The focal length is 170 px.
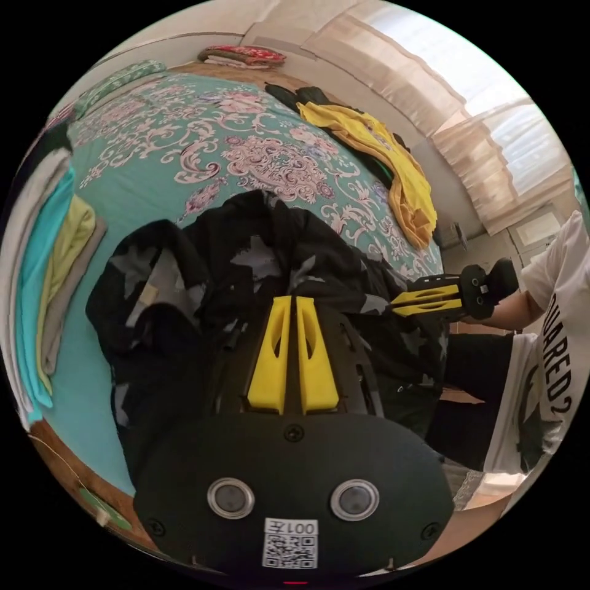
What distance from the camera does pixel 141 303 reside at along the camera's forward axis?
15.4 centimetres

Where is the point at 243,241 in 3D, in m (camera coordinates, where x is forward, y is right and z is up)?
(0.218, -0.072, 0.077)

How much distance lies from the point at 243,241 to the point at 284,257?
0.060m

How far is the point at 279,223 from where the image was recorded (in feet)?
0.710

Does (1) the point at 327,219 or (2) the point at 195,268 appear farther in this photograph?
(1) the point at 327,219

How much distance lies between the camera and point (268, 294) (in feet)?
0.712

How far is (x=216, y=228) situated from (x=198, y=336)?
0.447 ft

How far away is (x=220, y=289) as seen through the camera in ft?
0.623

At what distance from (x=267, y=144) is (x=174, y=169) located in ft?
0.687

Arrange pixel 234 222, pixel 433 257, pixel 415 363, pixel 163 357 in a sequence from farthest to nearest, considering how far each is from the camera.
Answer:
pixel 433 257 > pixel 415 363 > pixel 234 222 > pixel 163 357

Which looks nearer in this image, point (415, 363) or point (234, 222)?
point (234, 222)

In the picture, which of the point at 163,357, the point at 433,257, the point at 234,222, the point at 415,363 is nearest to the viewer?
the point at 163,357

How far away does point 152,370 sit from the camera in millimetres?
136

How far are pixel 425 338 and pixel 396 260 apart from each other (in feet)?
0.640

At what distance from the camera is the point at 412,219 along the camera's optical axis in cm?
43.0

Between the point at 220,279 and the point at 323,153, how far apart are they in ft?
1.435

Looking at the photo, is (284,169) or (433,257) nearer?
(284,169)

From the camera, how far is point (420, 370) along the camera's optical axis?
0.923 feet

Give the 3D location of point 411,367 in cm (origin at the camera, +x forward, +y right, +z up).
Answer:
(27.8, 22.3, -13.3)

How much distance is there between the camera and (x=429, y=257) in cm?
46.0

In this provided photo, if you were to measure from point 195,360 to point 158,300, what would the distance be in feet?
0.279

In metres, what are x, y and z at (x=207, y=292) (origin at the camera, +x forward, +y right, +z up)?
(0.168, -0.094, 0.007)

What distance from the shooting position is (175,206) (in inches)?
7.61
